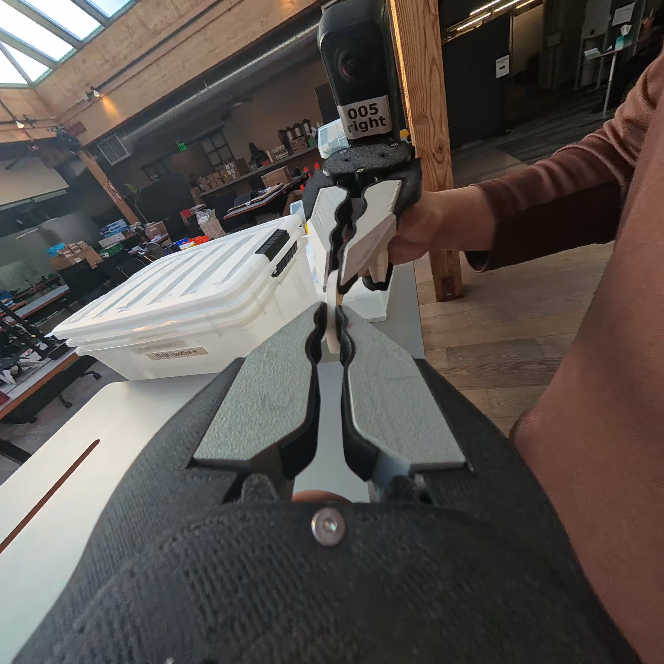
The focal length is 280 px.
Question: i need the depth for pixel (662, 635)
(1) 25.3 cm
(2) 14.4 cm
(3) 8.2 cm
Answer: 2

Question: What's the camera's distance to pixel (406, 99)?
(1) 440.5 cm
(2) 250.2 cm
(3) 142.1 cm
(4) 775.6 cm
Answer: 3

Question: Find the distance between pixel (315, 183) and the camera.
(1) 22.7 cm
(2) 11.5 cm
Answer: 1

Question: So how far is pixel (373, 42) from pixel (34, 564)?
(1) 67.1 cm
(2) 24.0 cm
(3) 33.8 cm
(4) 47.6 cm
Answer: 1

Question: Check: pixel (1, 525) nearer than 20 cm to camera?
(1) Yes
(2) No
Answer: 2

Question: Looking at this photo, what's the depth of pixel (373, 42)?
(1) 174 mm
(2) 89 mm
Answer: 1

